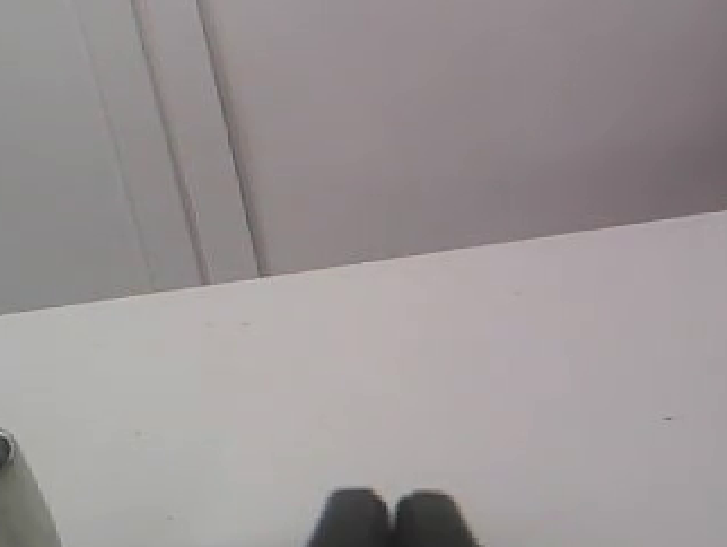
> quick q: the spot at (710, 337) farther from cam than the spot at (314, 229)?
no
> Measured from the camera, is the spot at (375, 410) farther than the spot at (145, 116)?
no
> What's the camera depth reading for the spot at (506, 141)? I need it in mm. A rough figure will do. Leave out the unit.
1166
> What's the camera's distance to the spot at (290, 123)? I need it in mm. A rough figure will do. Leave out the unit.
1151
> please estimate depth for the spot at (323, 109)
I need it in mm. A rough figure will do. Leave out the unit.
1146
> Could you tell me how far apart the spot at (323, 109) and the spot at (375, 410) really are? I need it in mm. A rough figure will do. Leave out the unit.
602
> Calculate the distance from the spot at (290, 123) to the spot at (145, 116). I need it in mm. A rough figure will do. Leave out the unit.
147
